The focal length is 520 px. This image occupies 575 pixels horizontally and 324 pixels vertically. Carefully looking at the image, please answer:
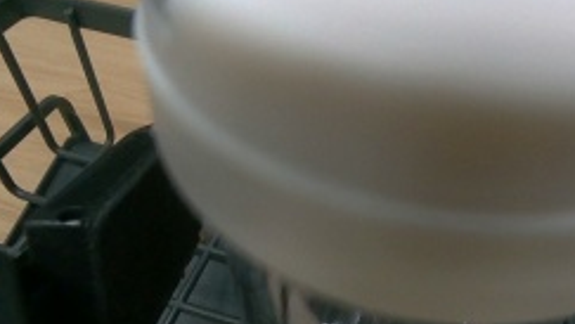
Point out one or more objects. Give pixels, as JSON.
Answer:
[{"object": "white lid", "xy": [467, 65]}]

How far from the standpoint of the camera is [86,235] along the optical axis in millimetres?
66

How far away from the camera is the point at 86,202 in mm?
69

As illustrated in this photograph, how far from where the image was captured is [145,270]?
0.08 metres

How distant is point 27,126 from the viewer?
0.18 m

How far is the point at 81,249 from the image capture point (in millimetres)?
67

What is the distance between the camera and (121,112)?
27.5 centimetres
